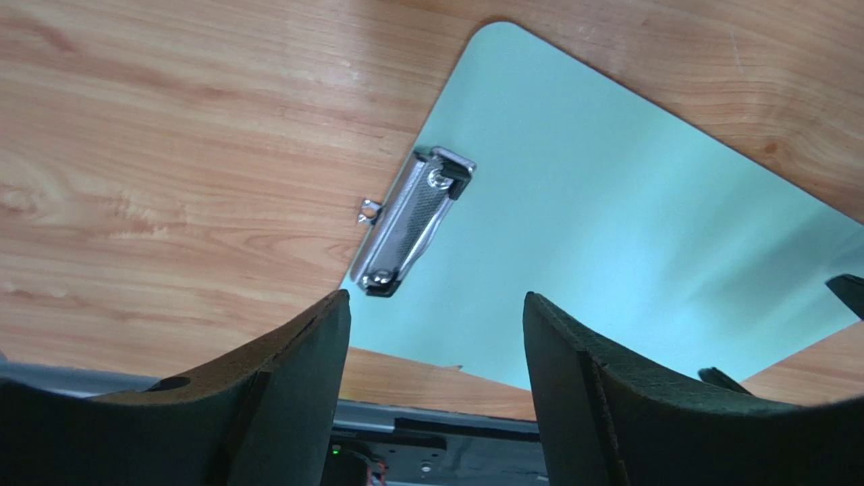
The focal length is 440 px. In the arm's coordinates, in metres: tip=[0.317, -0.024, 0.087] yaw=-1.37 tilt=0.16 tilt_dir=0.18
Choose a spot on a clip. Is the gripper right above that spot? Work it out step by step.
Clip: pixel (411, 217)
Spot straight below the gripper: (437, 179)
Error right in the picture ≈ -0.013 m
Error up in the picture ≈ -0.023 m
Picture right, in the arm's axes = (cos(yaw), sin(yaw)) = (cos(-1.37), sin(-1.37)) = (0.199, -0.980)
Picture up, in the arm's axes = (-sin(yaw), cos(yaw)) = (0.980, 0.199)
Move = error right × picture right + error up × picture up = -0.013 × (0.199, -0.980) + (-0.023) × (0.980, 0.199) = (-0.025, 0.008) m
New position = tip + move = (0.317, -0.024) + (-0.025, 0.008) = (0.292, -0.016) m
Length of the move = √((-0.025)² + 0.008²) = 0.026 m
Lined up (within 0.02 m)? 0.026 ≥ 0.02, so no
